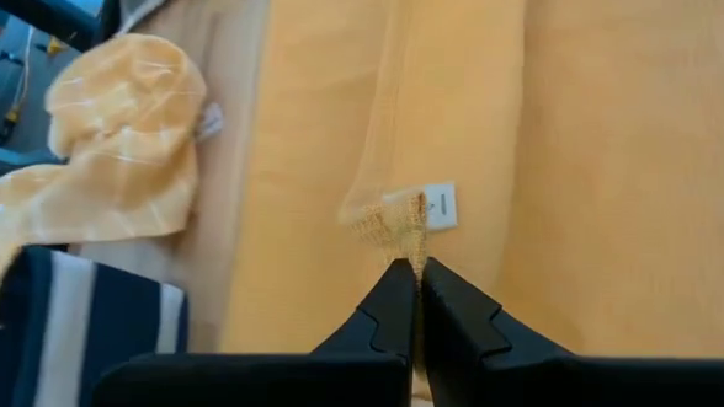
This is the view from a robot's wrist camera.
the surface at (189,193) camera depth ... 38.3 centimeters.
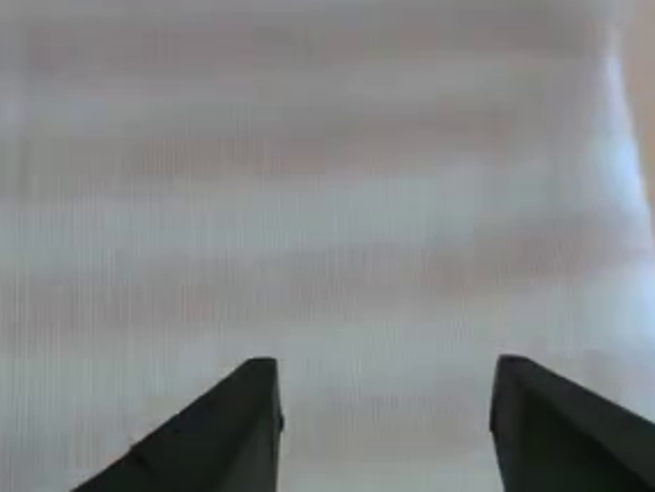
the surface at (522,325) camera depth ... 16.9 centimeters.
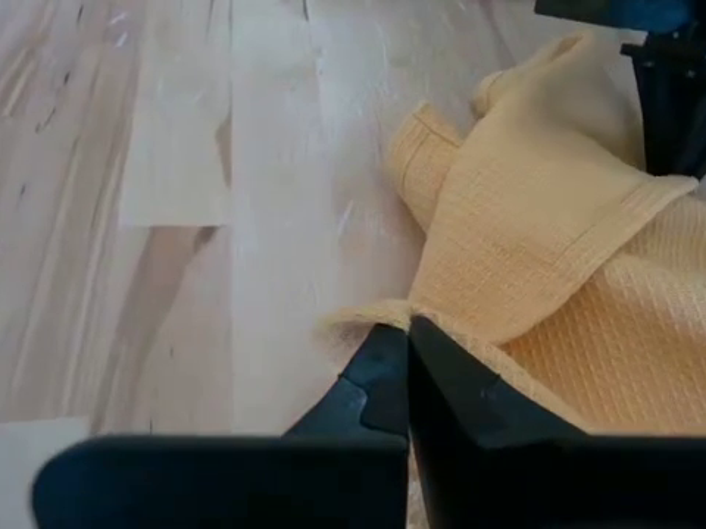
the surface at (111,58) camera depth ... 23.5 centimeters.
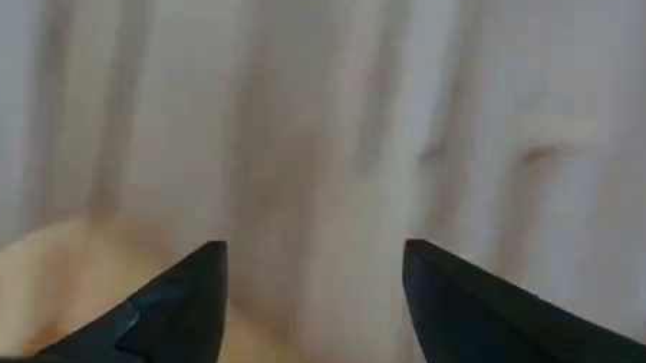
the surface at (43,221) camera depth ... 19.8 centimeters.
